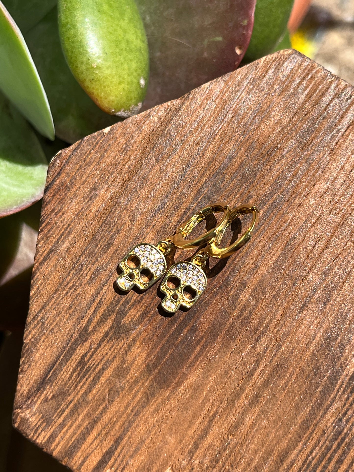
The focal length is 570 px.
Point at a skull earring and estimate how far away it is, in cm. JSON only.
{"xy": [154, 256], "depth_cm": 12.3}
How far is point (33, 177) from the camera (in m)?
0.12
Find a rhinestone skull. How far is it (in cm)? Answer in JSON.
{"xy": [141, 267], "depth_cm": 12.0}
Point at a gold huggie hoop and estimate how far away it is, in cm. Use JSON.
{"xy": [198, 220], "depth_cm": 12.3}
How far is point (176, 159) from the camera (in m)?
0.13
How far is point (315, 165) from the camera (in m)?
0.12
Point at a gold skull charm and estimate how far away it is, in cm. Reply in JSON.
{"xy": [182, 286], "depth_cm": 11.9}
